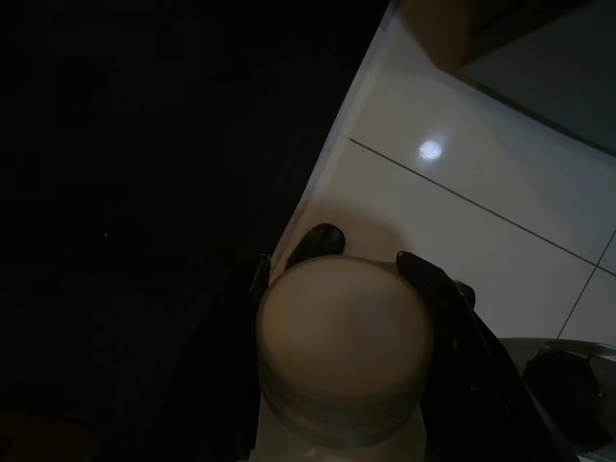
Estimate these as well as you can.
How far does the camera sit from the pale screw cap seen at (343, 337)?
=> 7.6 centimeters.
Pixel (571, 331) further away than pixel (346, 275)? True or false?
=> True.
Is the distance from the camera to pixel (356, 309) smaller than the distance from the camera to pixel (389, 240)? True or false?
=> True.
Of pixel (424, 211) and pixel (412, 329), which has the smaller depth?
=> Pixel (412, 329).
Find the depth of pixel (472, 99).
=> 67.4 centimeters.
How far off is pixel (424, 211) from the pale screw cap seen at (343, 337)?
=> 64.9 centimeters.
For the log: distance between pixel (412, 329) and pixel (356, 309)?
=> 1.2 centimeters.
